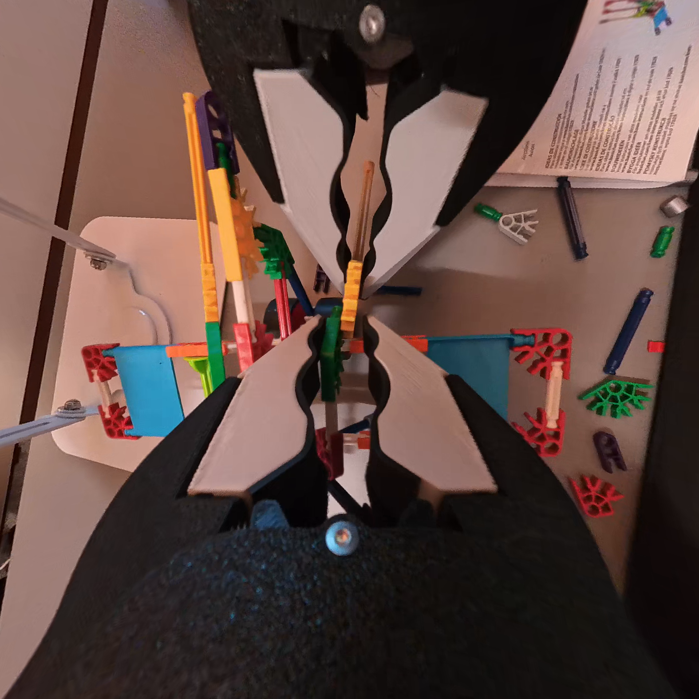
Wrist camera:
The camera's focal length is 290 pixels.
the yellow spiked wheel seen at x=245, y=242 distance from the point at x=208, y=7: 6.2 cm
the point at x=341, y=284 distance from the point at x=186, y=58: 30.1 cm
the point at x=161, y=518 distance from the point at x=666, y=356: 25.7 cm
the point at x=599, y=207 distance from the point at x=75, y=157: 46.1 cm
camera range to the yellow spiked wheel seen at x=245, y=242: 11.8 cm
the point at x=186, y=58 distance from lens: 26.9 cm
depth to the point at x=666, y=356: 17.5 cm
